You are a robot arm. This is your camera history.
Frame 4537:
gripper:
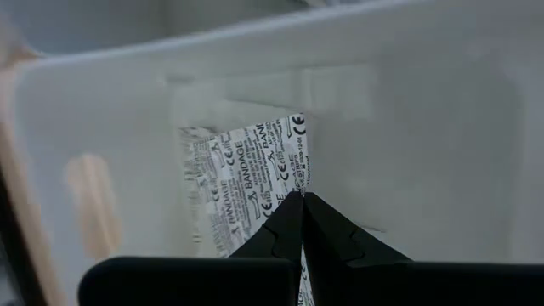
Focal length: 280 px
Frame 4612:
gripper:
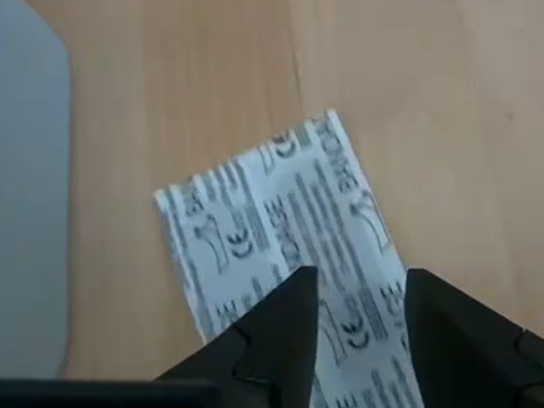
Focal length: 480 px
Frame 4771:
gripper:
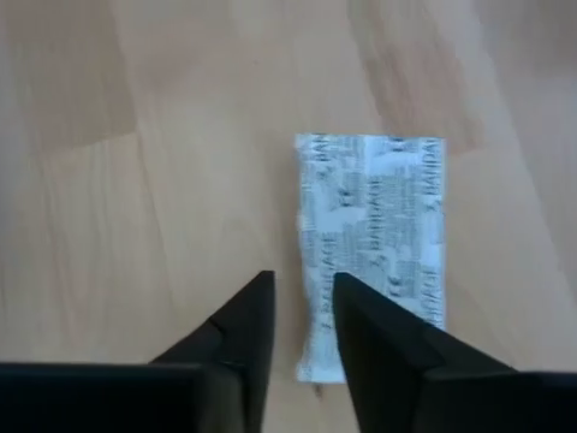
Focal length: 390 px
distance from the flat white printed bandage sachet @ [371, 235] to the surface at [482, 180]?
That's roughly 46 millimetres.
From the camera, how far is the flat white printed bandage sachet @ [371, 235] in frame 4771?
It's roughly 145 millimetres from the lens.
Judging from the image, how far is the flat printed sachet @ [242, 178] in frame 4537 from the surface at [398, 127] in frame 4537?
It comes to 76 millimetres.
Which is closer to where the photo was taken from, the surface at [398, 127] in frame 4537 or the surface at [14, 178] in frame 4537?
The surface at [398, 127] in frame 4537 sits closer.
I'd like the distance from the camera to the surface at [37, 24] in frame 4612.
142 millimetres from the camera.
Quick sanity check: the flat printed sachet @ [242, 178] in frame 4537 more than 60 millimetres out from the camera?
Yes.
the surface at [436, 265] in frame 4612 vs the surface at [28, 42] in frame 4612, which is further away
The surface at [28, 42] in frame 4612, by depth.
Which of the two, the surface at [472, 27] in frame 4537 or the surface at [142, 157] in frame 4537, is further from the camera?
The farther one is the surface at [142, 157] in frame 4537.
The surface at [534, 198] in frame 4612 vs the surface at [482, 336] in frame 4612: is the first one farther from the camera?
Yes.
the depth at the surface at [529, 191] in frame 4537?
I'd estimate 115 millimetres.
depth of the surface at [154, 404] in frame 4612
Estimated at 36 millimetres.
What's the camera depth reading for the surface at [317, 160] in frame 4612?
Roughly 130 millimetres.
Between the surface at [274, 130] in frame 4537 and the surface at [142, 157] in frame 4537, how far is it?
I'd say 137 millimetres.
